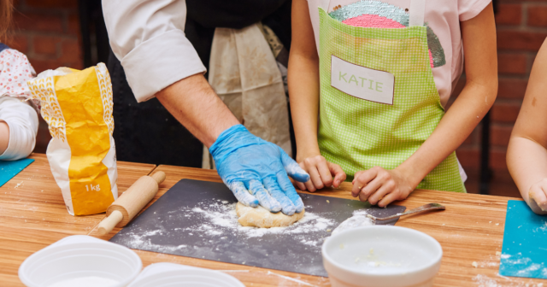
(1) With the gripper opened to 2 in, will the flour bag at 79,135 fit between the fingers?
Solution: no
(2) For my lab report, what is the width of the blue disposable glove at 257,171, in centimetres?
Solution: In reality, the blue disposable glove at 257,171 is 9.8 cm wide.
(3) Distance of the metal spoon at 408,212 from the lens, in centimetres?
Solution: From the viewpoint of this photo, the metal spoon at 408,212 is 107.3 cm away.
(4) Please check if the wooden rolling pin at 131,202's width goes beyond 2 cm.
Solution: yes
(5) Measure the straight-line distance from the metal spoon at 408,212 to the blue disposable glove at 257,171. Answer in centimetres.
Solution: Between the metal spoon at 408,212 and the blue disposable glove at 257,171, the distance is 22.8 cm.
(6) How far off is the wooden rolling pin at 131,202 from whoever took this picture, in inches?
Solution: The distance between the lens and the wooden rolling pin at 131,202 is 41.9 in.
